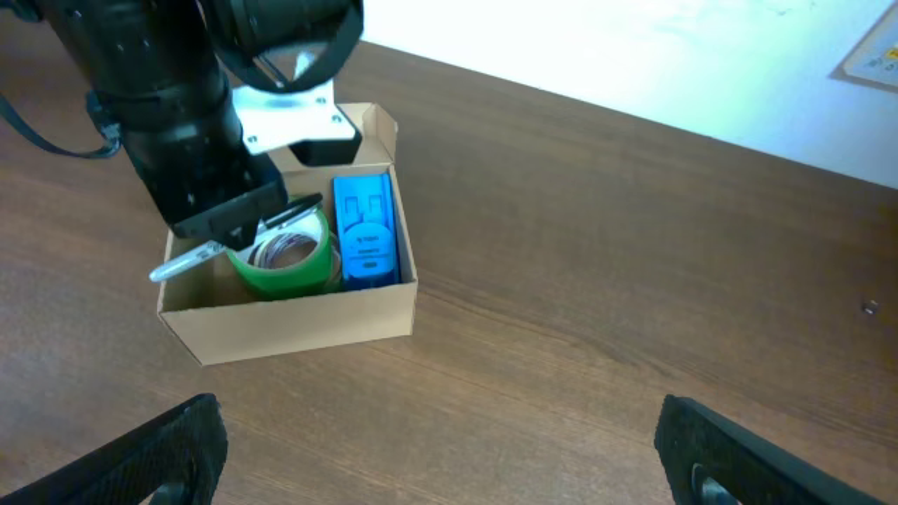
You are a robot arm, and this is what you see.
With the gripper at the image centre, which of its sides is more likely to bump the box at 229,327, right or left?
Left.
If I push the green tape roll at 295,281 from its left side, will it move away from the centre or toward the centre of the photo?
Toward the centre.
